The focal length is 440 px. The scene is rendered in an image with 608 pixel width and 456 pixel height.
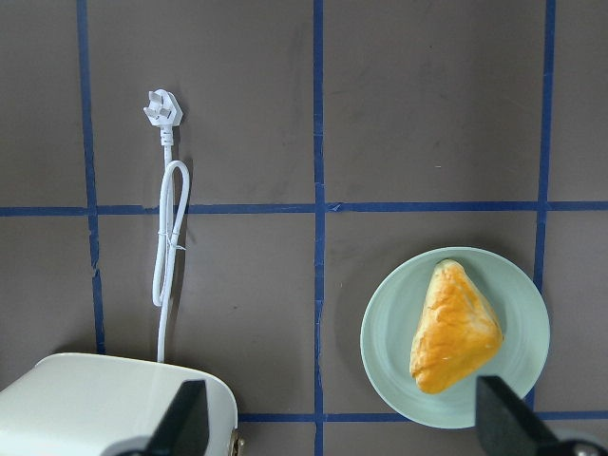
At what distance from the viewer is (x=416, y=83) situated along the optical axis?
449 mm

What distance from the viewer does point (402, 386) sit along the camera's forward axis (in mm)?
480

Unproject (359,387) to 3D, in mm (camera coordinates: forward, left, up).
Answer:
(492, -56, -181)

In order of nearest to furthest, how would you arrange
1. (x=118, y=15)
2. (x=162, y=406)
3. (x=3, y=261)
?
1. (x=162, y=406)
2. (x=118, y=15)
3. (x=3, y=261)

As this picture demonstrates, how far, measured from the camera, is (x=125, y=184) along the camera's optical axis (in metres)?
0.468

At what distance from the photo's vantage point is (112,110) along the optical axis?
1.502 feet

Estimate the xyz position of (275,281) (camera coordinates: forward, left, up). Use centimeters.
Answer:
(47.8, 3.7, -6.1)

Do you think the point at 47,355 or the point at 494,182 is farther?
the point at 47,355

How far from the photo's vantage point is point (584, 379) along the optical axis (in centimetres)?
48.7

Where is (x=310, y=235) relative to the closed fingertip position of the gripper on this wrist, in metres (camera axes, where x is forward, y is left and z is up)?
(0.311, 0.010, 0.049)

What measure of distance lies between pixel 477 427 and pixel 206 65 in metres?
0.415

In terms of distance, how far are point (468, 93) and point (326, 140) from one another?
0.503 ft

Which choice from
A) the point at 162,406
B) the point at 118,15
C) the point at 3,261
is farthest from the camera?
the point at 3,261

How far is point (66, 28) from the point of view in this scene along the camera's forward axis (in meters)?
0.447

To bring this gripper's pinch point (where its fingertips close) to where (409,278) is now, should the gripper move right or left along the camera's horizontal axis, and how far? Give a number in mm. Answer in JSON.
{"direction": "right", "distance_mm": 95}

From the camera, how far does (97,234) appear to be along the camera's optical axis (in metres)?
0.476

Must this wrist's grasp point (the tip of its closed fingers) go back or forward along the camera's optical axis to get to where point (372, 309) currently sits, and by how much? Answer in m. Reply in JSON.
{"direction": "forward", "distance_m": 0.303}

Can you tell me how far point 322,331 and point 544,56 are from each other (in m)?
0.368

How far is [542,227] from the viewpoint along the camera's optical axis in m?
0.467

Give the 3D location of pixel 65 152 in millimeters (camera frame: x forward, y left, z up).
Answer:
(464, 259, 77)

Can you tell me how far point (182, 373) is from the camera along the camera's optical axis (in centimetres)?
46.4

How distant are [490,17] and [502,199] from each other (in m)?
0.185

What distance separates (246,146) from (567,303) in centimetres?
38.5

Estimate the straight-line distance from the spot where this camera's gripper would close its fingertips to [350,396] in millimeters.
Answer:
361

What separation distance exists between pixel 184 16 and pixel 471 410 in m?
0.514

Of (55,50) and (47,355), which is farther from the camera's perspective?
(47,355)

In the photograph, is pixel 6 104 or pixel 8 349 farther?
pixel 8 349
